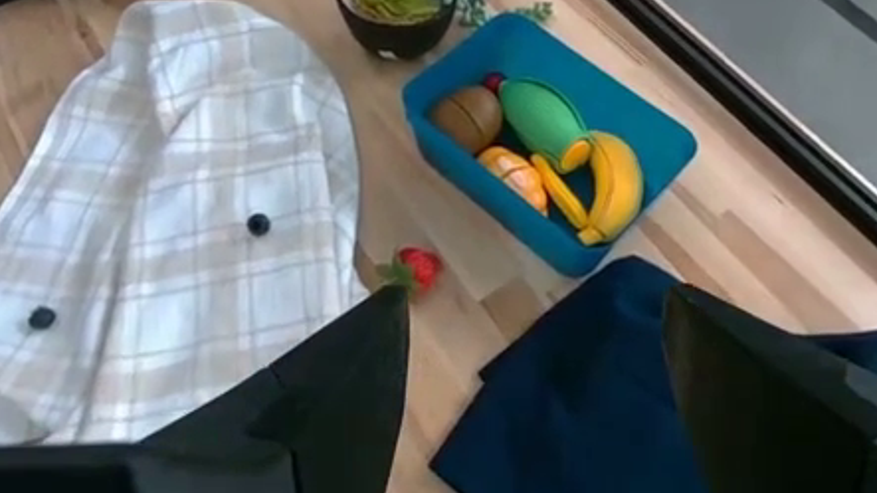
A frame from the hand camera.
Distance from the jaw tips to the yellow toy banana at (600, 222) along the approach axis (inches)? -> Estimated 13.0 in.
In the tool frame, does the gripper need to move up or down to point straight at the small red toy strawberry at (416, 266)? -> To aim directly at the small red toy strawberry at (416, 266), the end effector must shift, in its own frame, down.
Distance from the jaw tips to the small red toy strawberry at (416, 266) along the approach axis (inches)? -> Estimated 11.6 in.
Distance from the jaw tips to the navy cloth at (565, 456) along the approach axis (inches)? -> Estimated 8.7 in.
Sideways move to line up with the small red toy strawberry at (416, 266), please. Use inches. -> For the small red toy strawberry at (416, 266): 2.2 in left.
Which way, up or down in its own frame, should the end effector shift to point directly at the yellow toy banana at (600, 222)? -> In the gripper's own frame, pointing straight at the yellow toy banana at (600, 222) requires the gripper to move down.
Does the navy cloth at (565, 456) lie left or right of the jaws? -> Looks like right.
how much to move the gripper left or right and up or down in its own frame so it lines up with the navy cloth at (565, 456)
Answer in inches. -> To center the navy cloth at (565, 456) on the tool axis, the gripper moves 1.5 in right and 9.1 in down.
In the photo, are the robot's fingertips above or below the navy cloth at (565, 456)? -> The robot's fingertips appear above the navy cloth at (565, 456) in the photo.
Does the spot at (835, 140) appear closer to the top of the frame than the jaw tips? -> Yes.
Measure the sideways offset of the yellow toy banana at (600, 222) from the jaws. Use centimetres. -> Estimate: 7.2 cm right.
